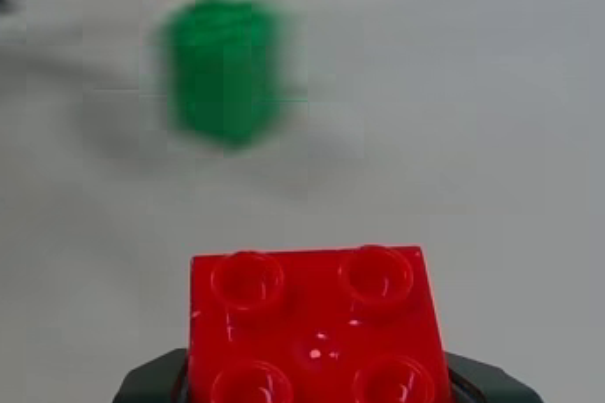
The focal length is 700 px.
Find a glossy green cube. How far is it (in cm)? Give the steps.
Pixel: (222, 39)
Edge pixels: (168, 70), (279, 68)
Span in the image = √((279 - 168)² + (70 - 68)²) = 111 px
True span ≈ 3.8 cm
Distance = focal length × true span / span in the image = 700 × 3.8 / 111 = 24.0 cm
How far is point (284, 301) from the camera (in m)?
0.086
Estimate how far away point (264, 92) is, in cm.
23.9
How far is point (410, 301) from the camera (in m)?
0.085
